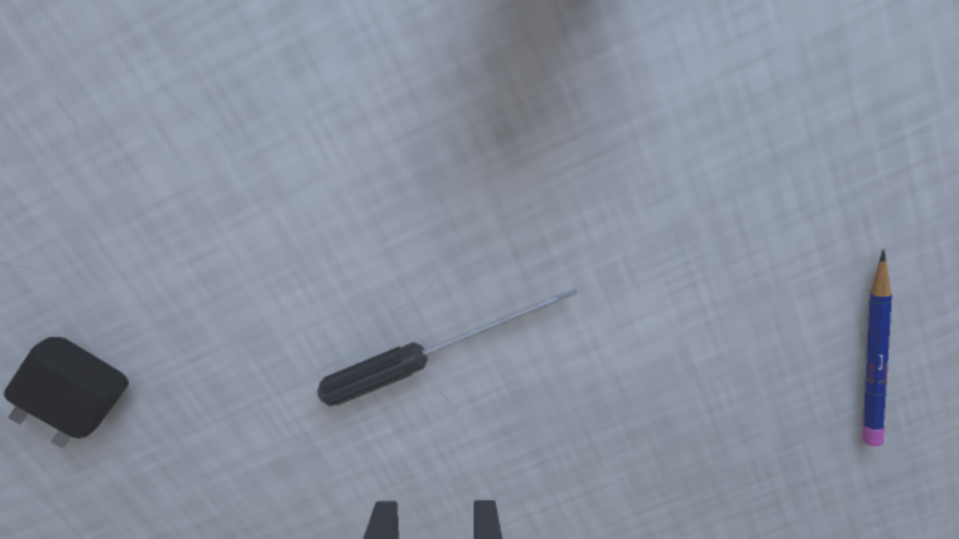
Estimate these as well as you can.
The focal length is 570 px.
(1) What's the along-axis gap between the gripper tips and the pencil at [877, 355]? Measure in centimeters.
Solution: About 11.6 centimeters, forward only.
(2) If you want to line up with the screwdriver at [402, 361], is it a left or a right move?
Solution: That's left.
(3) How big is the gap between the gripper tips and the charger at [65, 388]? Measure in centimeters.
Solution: 20.2 centimeters.
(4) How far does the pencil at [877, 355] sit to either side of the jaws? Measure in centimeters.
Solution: Approximately 21.2 centimeters right.
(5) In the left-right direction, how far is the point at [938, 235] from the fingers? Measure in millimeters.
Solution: 234 millimeters right to line up with the point at [938, 235].
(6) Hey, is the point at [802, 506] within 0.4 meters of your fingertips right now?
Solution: Yes
